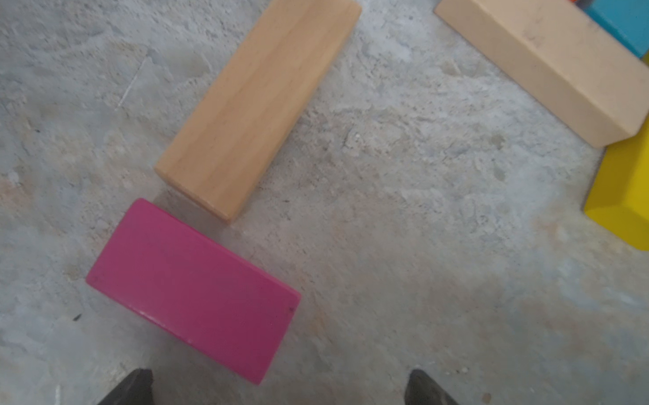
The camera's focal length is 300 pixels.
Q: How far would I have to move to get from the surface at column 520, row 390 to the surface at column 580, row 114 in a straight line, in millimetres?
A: roughly 105 mm
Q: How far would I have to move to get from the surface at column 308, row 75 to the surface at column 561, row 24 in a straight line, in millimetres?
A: roughly 107 mm
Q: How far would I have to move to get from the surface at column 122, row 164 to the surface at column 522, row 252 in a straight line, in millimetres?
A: roughly 158 mm
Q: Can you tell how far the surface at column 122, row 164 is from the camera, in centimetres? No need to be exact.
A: roughly 10 cm
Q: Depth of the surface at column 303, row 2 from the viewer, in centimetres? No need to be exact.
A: roughly 11 cm
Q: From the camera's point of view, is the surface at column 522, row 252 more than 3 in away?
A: yes
